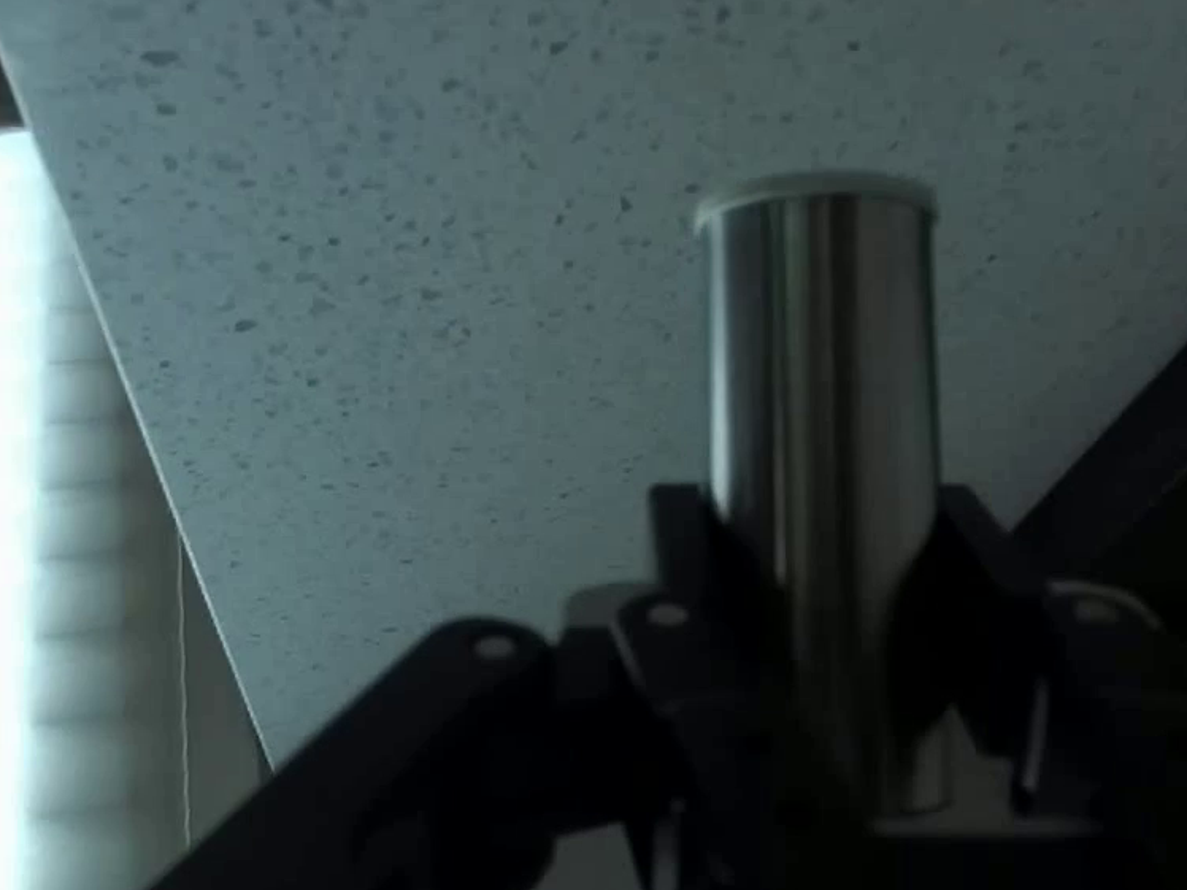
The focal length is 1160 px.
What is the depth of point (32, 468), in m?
0.744
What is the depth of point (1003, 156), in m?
0.271
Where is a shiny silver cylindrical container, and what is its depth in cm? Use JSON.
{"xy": [818, 234], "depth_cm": 15.2}
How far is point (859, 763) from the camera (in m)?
0.144
